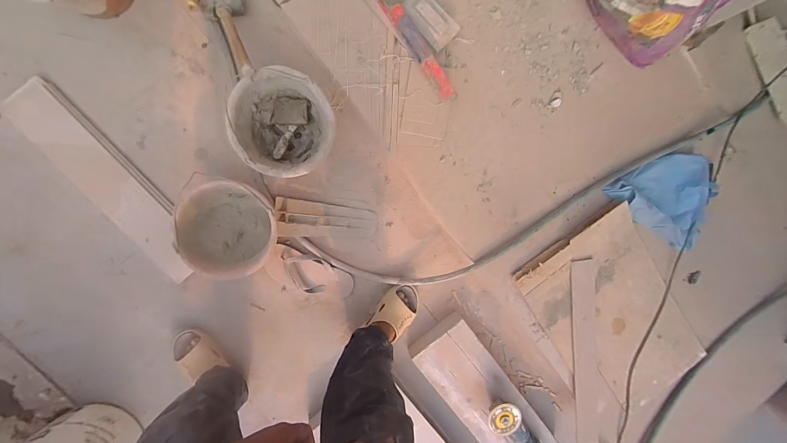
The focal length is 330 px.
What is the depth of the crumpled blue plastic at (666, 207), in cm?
102.9
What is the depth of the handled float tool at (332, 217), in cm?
98.1
